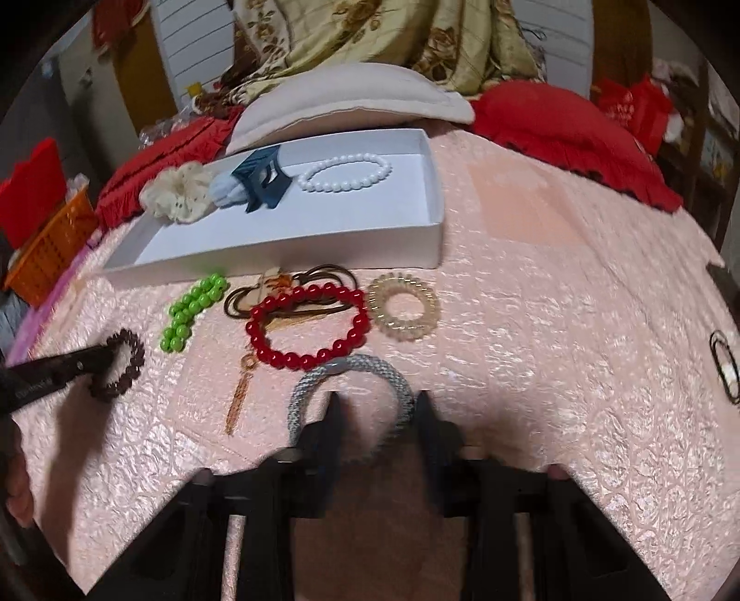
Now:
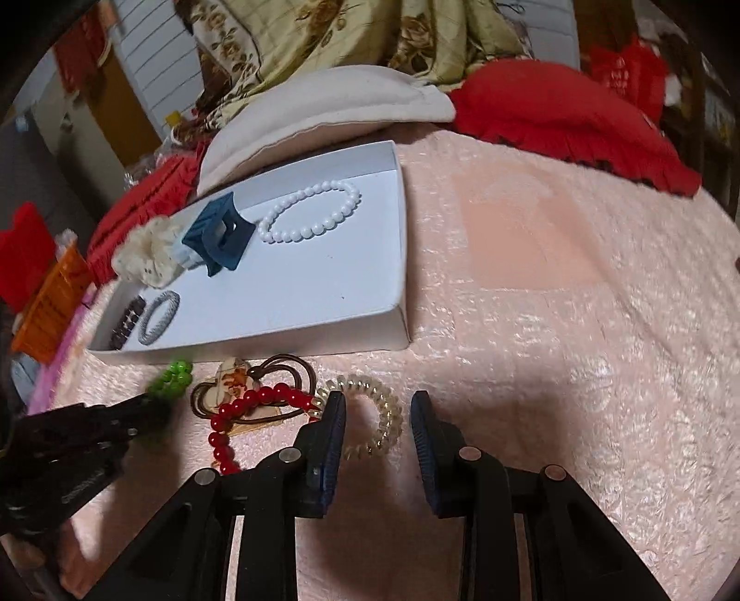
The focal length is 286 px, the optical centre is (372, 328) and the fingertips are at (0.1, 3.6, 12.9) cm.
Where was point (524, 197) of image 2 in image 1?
[526, 185]
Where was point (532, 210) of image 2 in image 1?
[532, 194]
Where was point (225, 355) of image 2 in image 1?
[270, 261]
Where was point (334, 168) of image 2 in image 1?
[366, 145]
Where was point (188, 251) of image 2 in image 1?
[229, 187]
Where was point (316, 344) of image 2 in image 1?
[360, 257]
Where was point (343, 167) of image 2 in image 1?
[375, 145]
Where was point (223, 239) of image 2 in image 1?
[265, 182]
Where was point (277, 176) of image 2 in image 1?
[313, 144]
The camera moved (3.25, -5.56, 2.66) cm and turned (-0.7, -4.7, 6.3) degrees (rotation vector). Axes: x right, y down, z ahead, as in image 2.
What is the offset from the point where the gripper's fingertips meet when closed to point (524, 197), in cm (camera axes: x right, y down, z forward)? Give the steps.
Match in image 1: (526, 185)
Lens distortion: too large to triangulate
Depth: about 18.1 cm
Right of the camera: about 11.7 cm
Down from the camera: about -10.1 cm
From the fingertips = (right, down, depth) - fingertips = (11.7, -10.1, 18.1) - (0.1, 3.6, 12.9) = (11.6, -13.7, 5.2) cm
Would the fingertips close on that exact spot? no
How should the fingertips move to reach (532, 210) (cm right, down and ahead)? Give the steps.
Match in image 1: (532, 194)
Lens distortion: too large to triangulate
Depth: about 17.2 cm
Right of the camera: about 11.7 cm
Down from the camera: about -8.6 cm
From the fingertips = (right, down, depth) - fingertips = (11.7, -8.6, 17.2) - (0.1, 3.6, 12.9) = (11.6, -12.2, 4.3) cm
Would the fingertips close on that exact spot? no
